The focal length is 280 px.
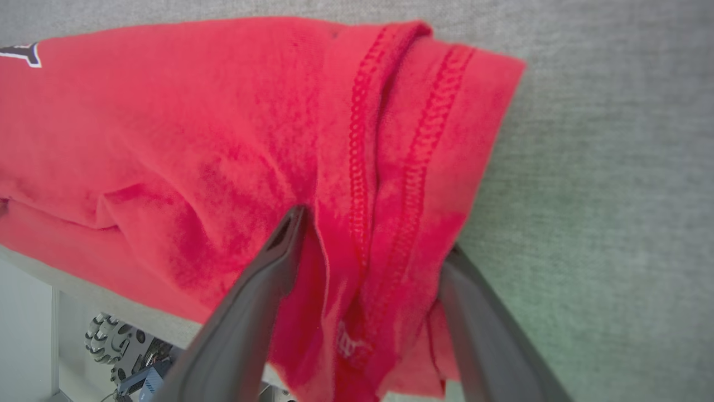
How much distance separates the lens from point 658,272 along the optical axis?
7.0 centimetres

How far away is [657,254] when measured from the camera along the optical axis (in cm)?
7.0

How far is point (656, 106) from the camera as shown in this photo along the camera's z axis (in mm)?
67
